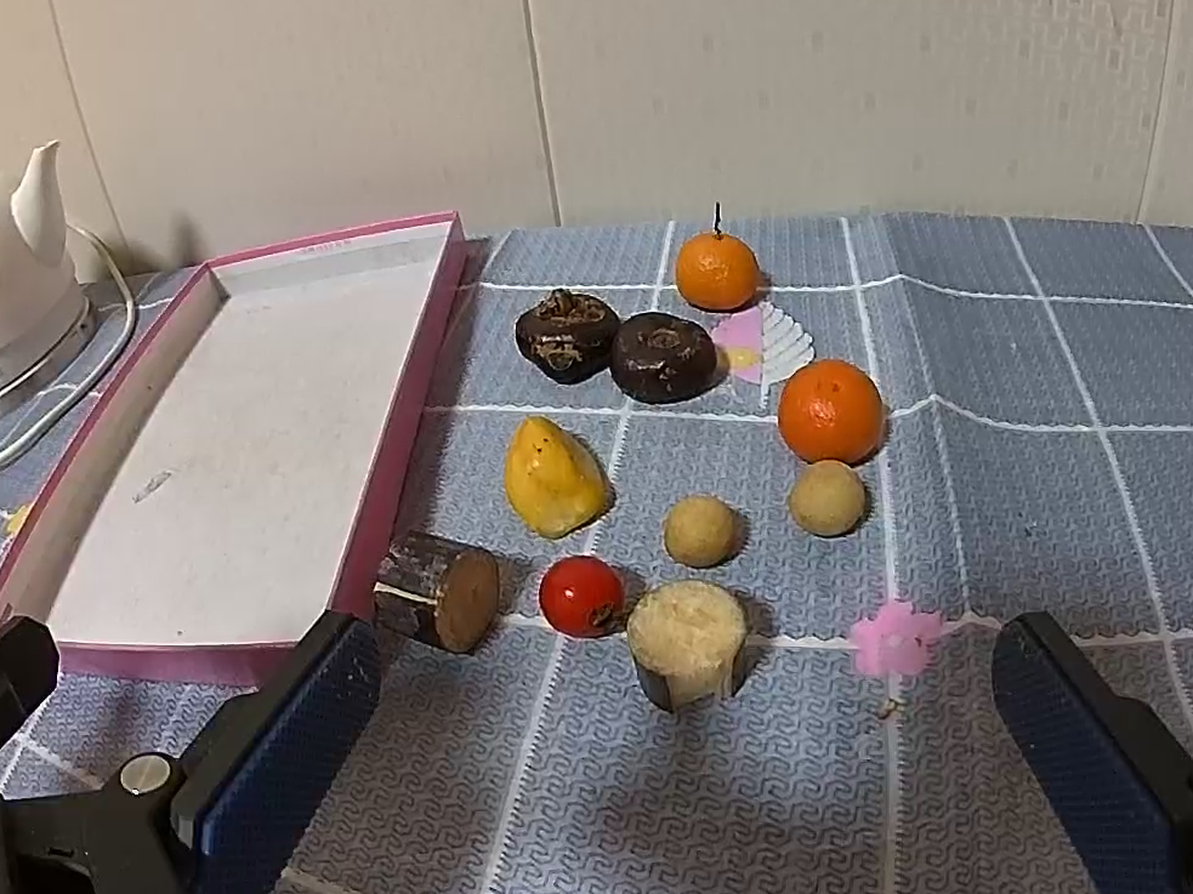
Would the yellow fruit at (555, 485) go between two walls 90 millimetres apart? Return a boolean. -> True
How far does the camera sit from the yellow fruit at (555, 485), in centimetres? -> 25.4
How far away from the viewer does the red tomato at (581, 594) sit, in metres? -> 0.215
